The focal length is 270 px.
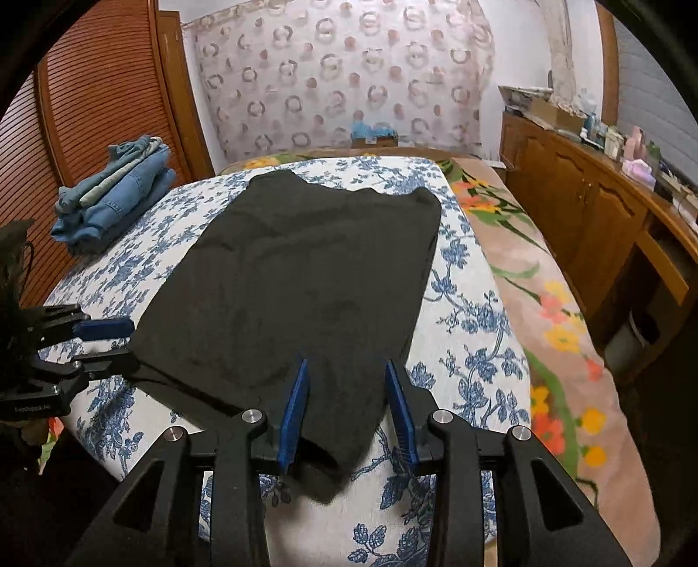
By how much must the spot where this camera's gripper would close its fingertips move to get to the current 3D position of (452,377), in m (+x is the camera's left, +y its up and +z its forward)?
(-0.059, -0.007, 0.012)

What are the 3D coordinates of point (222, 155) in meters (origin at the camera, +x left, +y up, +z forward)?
(1.099, 1.285, 2.017)

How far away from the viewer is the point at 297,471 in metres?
0.114

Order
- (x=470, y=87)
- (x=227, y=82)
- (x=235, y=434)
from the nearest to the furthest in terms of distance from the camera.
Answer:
(x=235, y=434)
(x=470, y=87)
(x=227, y=82)

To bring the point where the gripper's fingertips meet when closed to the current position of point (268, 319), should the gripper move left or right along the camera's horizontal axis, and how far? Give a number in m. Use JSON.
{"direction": "left", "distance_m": 0.051}

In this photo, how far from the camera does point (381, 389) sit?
0.136m

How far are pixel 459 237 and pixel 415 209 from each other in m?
0.054

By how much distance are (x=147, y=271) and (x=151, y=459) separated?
0.280 metres

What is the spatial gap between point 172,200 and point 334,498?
52.4 cm

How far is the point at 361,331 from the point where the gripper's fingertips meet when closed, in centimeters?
3.8

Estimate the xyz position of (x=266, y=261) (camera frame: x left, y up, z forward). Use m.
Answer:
(0.065, 0.032, 0.217)

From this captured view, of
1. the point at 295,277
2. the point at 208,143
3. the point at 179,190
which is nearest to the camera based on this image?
the point at 295,277

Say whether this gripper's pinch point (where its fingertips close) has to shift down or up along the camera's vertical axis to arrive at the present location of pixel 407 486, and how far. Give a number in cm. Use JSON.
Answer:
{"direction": "down", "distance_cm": 5.1}

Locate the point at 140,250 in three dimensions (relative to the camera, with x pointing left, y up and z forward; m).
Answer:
(0.287, 0.069, 0.298)

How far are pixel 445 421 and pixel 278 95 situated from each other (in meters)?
2.273

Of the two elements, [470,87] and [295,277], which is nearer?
[295,277]

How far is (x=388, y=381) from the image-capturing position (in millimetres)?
110

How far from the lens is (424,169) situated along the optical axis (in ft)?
1.186

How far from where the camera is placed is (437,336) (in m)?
0.161

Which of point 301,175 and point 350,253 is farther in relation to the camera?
point 301,175

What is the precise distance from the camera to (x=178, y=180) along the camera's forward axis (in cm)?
112.9

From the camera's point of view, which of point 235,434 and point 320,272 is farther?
point 320,272

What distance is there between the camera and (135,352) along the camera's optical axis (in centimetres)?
15.5

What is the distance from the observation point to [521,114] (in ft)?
4.003

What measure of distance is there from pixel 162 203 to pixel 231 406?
0.468 meters

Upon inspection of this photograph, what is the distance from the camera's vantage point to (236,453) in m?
0.062

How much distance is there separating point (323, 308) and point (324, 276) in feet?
0.099
